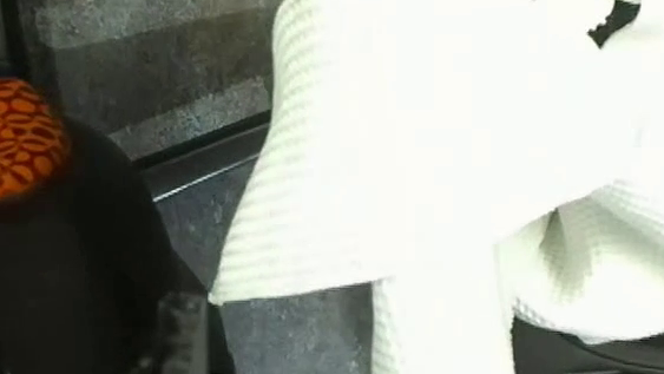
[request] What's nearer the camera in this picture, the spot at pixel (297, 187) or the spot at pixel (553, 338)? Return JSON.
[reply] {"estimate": "spot at pixel (297, 187)"}
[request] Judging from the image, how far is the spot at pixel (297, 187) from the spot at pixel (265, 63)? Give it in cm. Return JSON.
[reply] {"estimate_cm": 66.4}
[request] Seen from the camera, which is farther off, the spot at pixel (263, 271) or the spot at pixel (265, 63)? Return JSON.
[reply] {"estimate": "spot at pixel (265, 63)"}
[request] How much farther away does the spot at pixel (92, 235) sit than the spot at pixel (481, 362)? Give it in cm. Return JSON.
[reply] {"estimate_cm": 13.9}
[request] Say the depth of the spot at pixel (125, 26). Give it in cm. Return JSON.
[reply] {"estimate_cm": 91.5}
